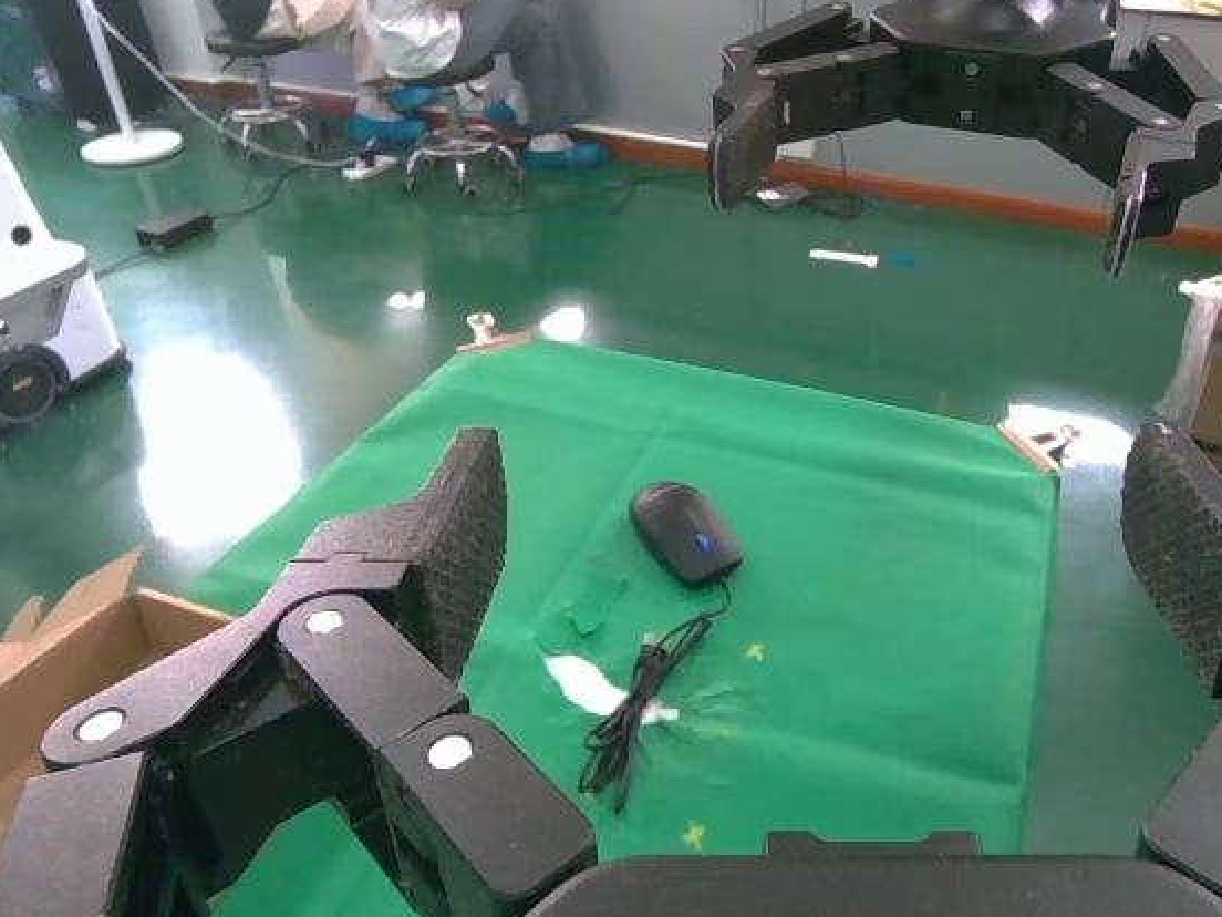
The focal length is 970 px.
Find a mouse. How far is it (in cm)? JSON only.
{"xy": [687, 532], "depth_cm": 72.3}
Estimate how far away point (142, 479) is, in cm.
203.3
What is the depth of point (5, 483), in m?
2.001
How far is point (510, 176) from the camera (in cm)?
356.1
